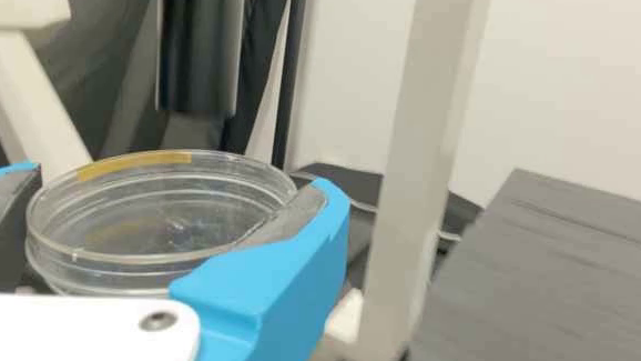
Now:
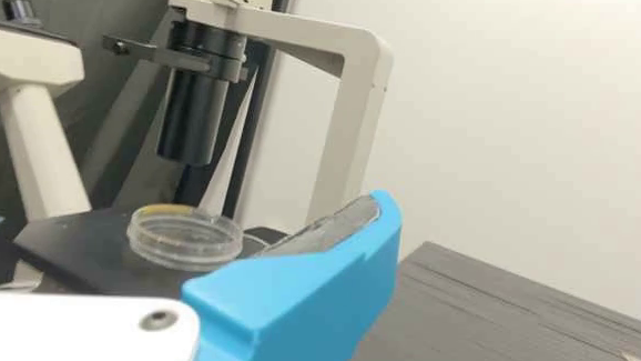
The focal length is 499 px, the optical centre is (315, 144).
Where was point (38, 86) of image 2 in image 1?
[9, 32]
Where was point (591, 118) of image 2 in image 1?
out of view
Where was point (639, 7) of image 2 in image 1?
out of view
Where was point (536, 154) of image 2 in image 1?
[638, 50]
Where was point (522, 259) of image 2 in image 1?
[624, 176]
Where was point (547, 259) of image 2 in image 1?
out of view
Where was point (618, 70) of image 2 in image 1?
out of view
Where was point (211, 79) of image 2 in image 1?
out of view
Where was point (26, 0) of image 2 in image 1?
out of view
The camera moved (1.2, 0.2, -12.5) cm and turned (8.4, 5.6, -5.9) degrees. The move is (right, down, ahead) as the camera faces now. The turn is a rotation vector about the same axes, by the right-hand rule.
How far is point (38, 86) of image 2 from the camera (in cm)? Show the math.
In image 1: (9, 32)
Lens distortion: small
With the camera's turn undone = (9, 32) rotated by (-8.4, -5.6, 5.9) degrees = (-43, 68)
Disparity in x = -43 − 38 = -81 px
Pixels from centre = -43 − 315 = -358 px
Depth = (focal length × move right − pixels from centre × move ahead) / disparity = (499 × 1.2 − (-358) × (-12.5)) / (-81) = (598.8 − 4475) / (-81) = -3876.2 / (-81) = 47.9 cm
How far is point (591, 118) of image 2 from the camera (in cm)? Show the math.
In image 1: out of view, so can't triangulate
Depth ≈ 98.9 cm
